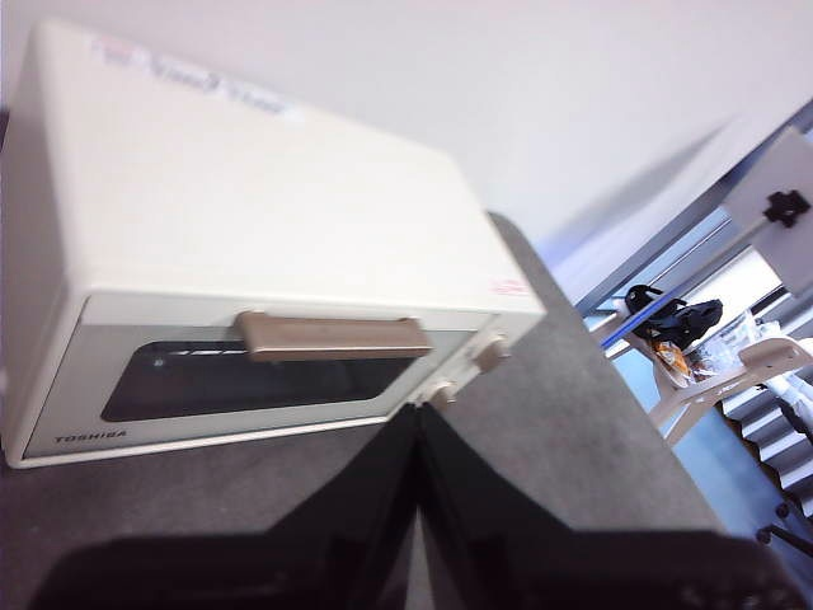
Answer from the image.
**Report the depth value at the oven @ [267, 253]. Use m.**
0.325

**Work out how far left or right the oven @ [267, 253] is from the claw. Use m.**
left: 0.085

